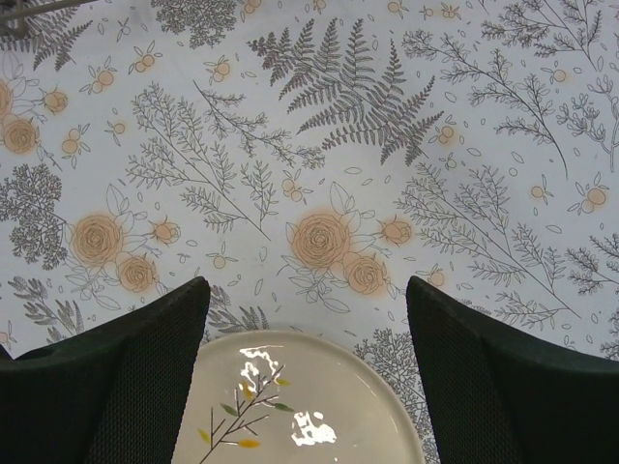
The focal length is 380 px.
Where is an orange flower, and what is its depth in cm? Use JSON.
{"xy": [321, 242], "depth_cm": 28.1}
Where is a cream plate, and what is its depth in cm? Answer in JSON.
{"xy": [278, 396], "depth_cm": 26.8}
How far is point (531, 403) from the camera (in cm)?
6.4
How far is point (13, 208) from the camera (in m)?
0.295
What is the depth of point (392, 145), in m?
0.283
